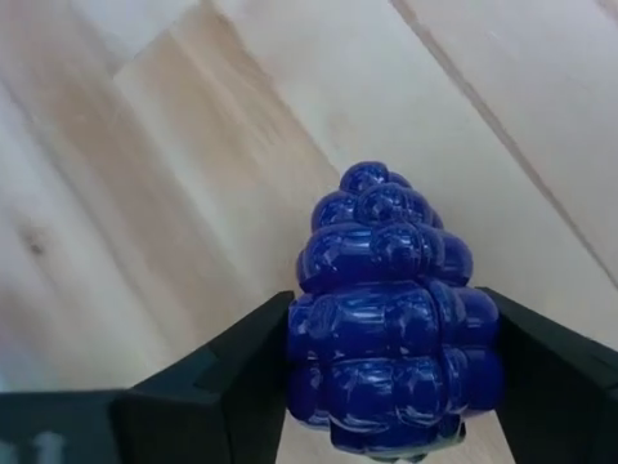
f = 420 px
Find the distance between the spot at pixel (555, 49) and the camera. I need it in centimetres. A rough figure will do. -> I'd say 11 centimetres.
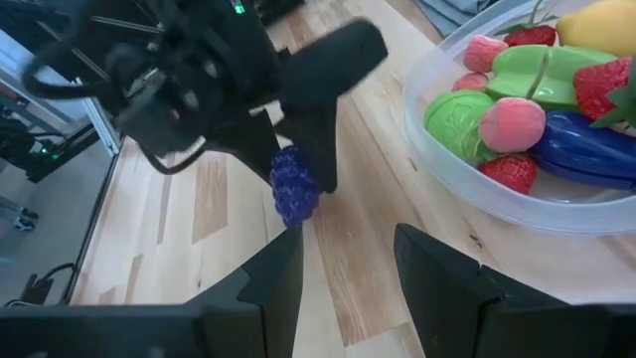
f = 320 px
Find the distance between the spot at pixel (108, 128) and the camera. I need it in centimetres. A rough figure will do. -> I'd say 58 centimetres.
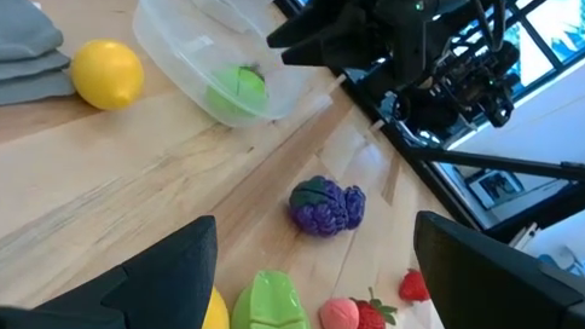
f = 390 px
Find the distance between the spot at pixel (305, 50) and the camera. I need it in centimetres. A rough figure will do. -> I'd say 35 centimetres.
